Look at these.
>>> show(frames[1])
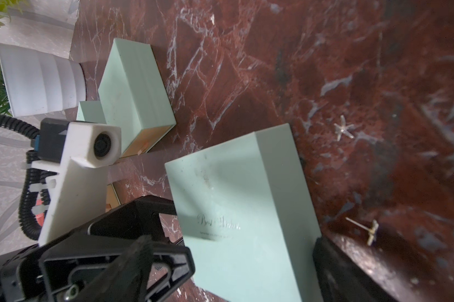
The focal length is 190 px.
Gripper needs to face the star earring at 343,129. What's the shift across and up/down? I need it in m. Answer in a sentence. The sideways and vertical offset from the gripper's axis to the star earring at 343,129 is 0.056m right and 0.050m up.
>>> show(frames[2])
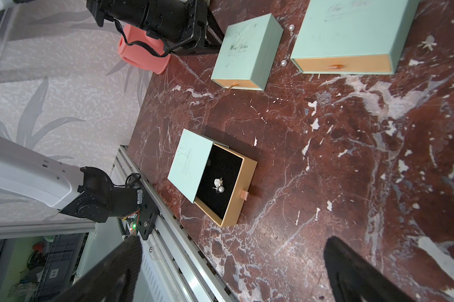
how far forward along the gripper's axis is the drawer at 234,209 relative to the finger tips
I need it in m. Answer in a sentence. Depth-wise, along the approach, the drawer at 234,209 lies in front of the fingers by 0.116m.
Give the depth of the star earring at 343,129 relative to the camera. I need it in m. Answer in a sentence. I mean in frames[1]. Seen from the camera, the star earring at 343,129 lies at a depth of 0.094m.
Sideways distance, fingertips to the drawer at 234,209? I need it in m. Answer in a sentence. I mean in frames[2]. The side-to-side move that centers the gripper on the drawer at 234,209 is 0.004m right.
